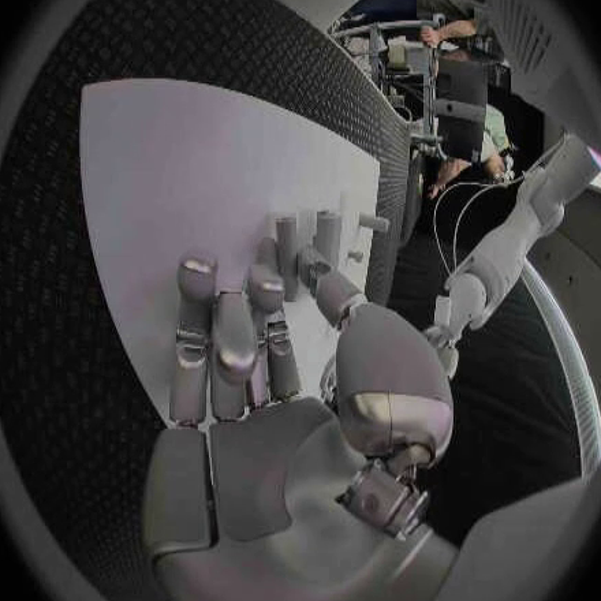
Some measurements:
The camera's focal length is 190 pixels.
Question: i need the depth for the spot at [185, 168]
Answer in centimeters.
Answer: It's roughly 7.6 centimeters from the lens.

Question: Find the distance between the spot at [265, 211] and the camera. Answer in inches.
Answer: I'd say 5.0 inches.

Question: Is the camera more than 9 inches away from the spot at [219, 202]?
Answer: No.

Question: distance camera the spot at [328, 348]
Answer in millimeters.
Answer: It's about 299 millimeters away.

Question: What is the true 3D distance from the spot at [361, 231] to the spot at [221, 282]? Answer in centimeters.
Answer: The distance is about 23.4 centimeters.

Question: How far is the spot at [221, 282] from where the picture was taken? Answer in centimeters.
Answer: The depth is 11.4 centimeters.

